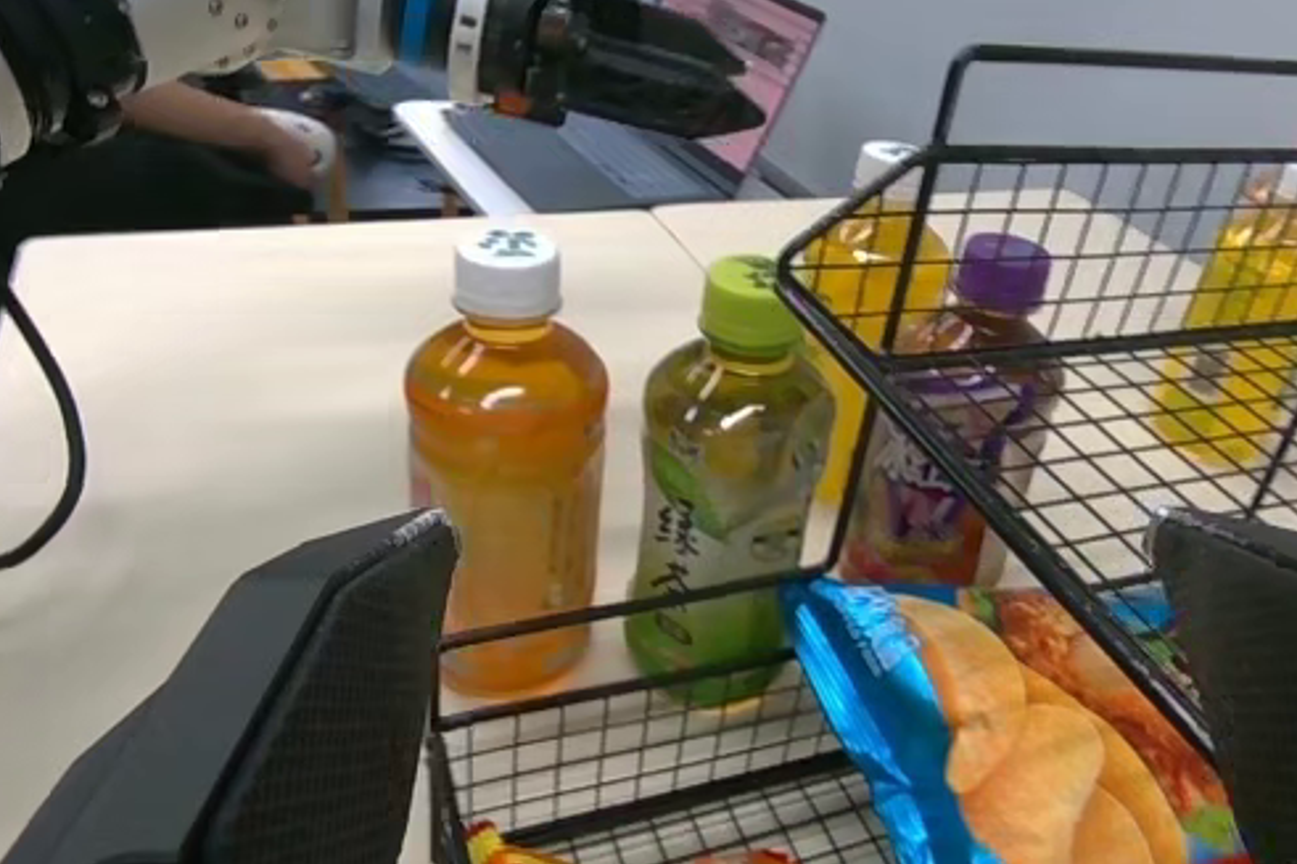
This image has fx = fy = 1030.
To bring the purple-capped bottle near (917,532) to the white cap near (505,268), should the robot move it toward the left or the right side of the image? Left
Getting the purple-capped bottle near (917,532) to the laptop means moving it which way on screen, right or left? Left
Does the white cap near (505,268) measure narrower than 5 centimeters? Yes
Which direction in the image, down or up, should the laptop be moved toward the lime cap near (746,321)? Down
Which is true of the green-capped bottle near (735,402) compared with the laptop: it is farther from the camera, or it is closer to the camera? Closer
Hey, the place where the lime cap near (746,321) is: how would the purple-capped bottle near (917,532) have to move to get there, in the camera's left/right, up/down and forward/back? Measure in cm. 6.1 centimeters to the left, 6.5 centimeters up and 7.4 centimeters back
